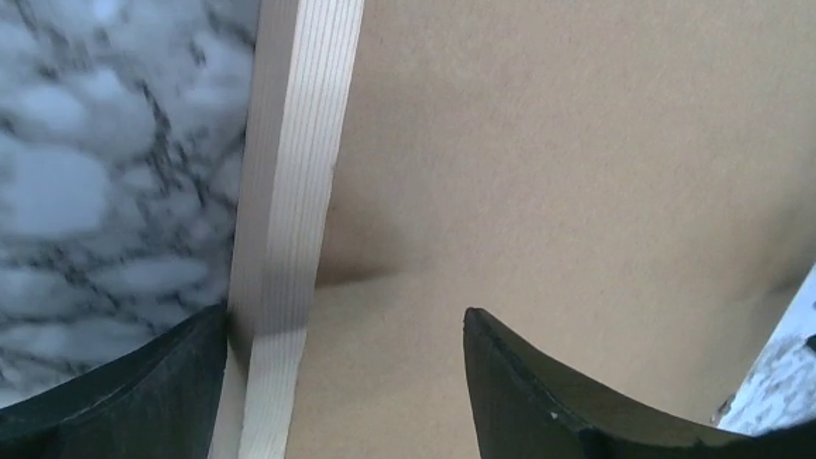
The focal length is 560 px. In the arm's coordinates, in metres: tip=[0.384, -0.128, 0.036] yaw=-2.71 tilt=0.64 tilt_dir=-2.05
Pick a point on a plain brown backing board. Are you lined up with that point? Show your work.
Plain brown backing board: pixel (579, 150)
Going straight down, the gripper lands at: (326, 301)
Error right in the image ≈ 0.088 m
Error up in the image ≈ 0.032 m
Image right, in the arm's axes = (cos(yaw), sin(yaw)) = (cos(-2.71), sin(-2.71)) = (-0.908, -0.418)
Image up, in the arm's axes = (-sin(yaw), cos(yaw)) = (0.418, -0.908)
Move = error right × image right + error up × image up = 0.088 × (-0.908, -0.418) + 0.032 × (0.418, -0.908) = (-0.067, -0.066) m
New position = tip + move = (0.384, -0.128) + (-0.067, -0.066) = (0.317, -0.194) m
Distance to move = √((-0.067)² + (-0.066)²) = 0.094 m
Lined up (within 0.02 m)? 0.094 ≥ 0.02, so no
